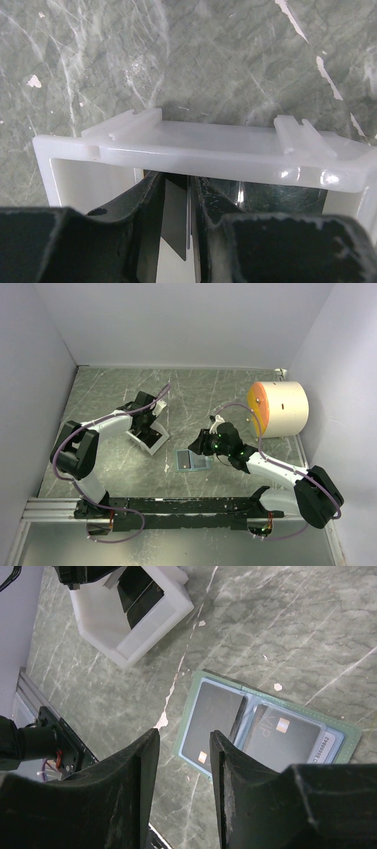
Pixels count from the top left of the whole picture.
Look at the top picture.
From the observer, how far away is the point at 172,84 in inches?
6.47

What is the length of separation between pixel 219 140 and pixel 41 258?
0.357ft

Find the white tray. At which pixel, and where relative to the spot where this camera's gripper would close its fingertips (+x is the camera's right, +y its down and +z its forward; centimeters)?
(200, 152), offset (0.4, -1.5, -5.6)

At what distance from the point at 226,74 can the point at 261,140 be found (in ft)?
0.169

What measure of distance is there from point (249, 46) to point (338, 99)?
65 mm

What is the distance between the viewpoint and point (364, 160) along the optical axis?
3.30 inches

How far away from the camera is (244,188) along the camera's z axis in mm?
172

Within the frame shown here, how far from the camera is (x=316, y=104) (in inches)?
5.72

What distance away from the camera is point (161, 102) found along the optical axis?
0.171 metres

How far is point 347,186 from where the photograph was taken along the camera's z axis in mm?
81

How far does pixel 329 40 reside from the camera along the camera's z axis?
0.132 m

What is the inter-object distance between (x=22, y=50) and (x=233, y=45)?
0.169 metres

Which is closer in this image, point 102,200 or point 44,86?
point 102,200

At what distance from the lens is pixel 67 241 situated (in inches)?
1.29

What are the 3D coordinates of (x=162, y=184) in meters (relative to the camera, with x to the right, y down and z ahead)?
(-0.012, 0.019, 0.107)

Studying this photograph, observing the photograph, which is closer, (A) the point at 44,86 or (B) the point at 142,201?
(B) the point at 142,201

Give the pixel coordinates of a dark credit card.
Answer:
(175, 224)

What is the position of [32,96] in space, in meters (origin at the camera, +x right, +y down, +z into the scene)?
(-0.136, -0.041, 0.199)

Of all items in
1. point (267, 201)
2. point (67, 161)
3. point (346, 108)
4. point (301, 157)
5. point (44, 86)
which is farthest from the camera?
point (44, 86)
